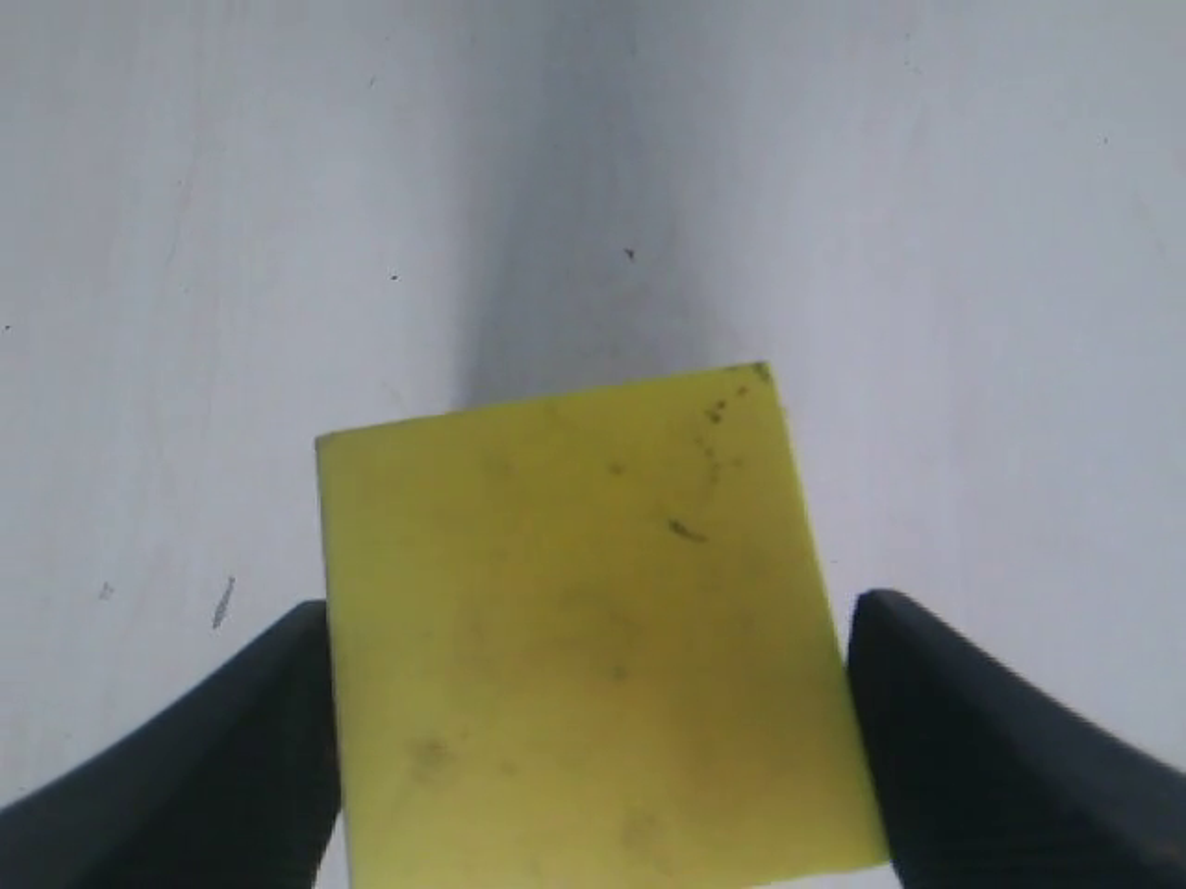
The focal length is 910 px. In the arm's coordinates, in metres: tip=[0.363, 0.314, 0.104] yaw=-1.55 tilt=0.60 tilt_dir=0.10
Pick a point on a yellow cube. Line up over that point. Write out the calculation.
Yellow cube: pixel (577, 613)
Spot straight below the gripper: (602, 666)
Error right in the picture ≈ -0.004 m
Error up in the picture ≈ 0.006 m
Picture right, in the arm's axes = (cos(yaw), sin(yaw)) = (cos(-1.55), sin(-1.55)) = (0.021, -1.000)
Picture up, in the arm's axes = (-sin(yaw), cos(yaw)) = (1.000, 0.021)
Move = error right · picture right + error up · picture up = -0.004 · (0.021, -1.000) + 0.006 · (1.000, 0.021) = (0.006, 0.004) m
Goal = tip + move = (0.363, 0.314) + (0.006, 0.004) = (0.369, 0.318) m
Length of the move = √(0.006² + 0.004²) = 0.007 m
Lined up already (within 0.02 m)? 0.007 < 0.02, so yes
